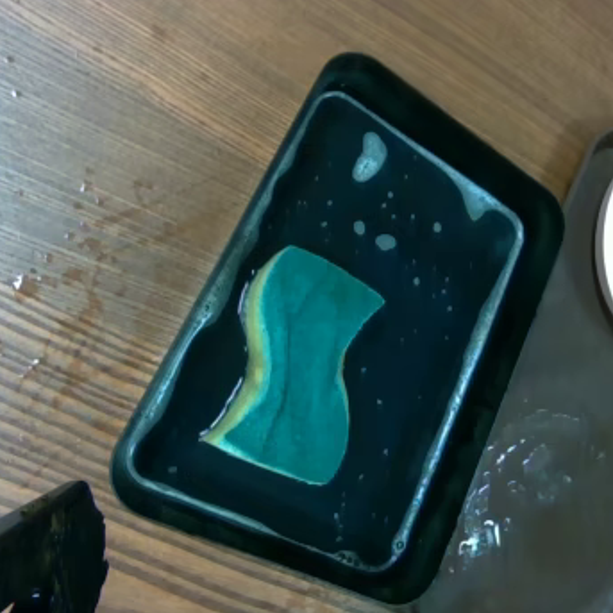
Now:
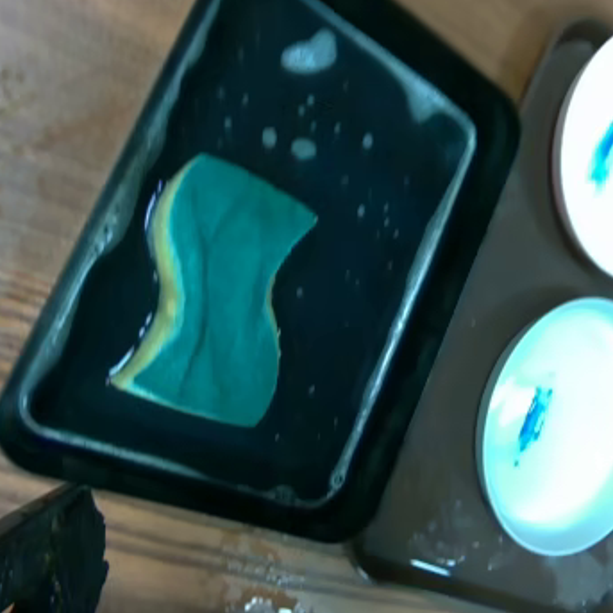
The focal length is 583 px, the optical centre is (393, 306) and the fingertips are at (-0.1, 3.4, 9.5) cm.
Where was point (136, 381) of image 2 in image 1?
[226, 439]
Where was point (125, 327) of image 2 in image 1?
[218, 392]
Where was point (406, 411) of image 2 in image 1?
[464, 481]
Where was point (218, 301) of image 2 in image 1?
[299, 369]
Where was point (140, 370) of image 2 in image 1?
[229, 429]
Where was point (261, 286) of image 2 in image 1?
[335, 357]
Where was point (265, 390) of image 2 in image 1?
[336, 452]
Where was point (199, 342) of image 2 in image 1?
[281, 405]
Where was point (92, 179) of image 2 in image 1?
[198, 266]
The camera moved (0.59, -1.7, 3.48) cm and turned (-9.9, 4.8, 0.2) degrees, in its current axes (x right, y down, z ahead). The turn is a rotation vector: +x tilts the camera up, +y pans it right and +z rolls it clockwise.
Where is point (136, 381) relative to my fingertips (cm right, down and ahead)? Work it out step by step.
In image 1: (226, 439)
Lens distortion: small
Without the rotation = (226, 439) rotated by (9.9, -4.8, -0.2) degrees = (177, 339)
Disparity in y = 339 - 381 = -42 px
Pixels from centre = 339 - 306 = 33 px
Depth = (focal length · move down - pixels from centre · move ahead) / disparity = (583 · (-1.7) - 33 · 3.48) / (-42) = (-991.1 - 114.84) / (-42) = -1105.94 / (-42) = 26.3 cm
Right of the camera = (x - centre x) · depth / focal length = (136 - 393) · 26.3 / 583 = -11.6 cm
Down from the camera = (y - centre y) · depth / focal length = (381 - 306) · 26.3 / 583 = 3.4 cm
Offset = (right, down, depth) - fingertips = (-11.6, 3.4, 26.3) - (-0.1, 3.4, 9.5) = (-11.5, 0.0, 16.8) cm
Would the fingertips close on that exact spot? no
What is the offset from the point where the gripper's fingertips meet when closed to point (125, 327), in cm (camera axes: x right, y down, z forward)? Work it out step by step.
In image 1: (218, 392)
Lens distortion: small
Without the rotation = (218, 392) rotated by (9.9, -4.8, -0.2) degrees = (165, 292)
Disparity in x = 165 - 125 = 40 px
Pixels from centre = 165 - 393 = -228 px
Depth = (focal length · move right - pixels from centre · move ahead) / disparity = (583 · 0.59 - (-228) · 3.48) / 40 = (343.97 - (-793.44)) / 40 = 1137.41 / 40 = 28.4 cm
Right of the camera = (x - centre x) · depth / focal length = (125 - 393) · 28.4 / 583 = -13.1 cm
Down from the camera = (y - centre y) · depth / focal length = (327 - 306) · 28.4 / 583 = 1.0 cm
Offset = (right, down, depth) - fingertips = (-13.1, 1.0, 28.4) - (-0.1, 3.4, 9.5) = (-13.0, -2.4, 18.9) cm
Would the fingertips close on that exact spot? no
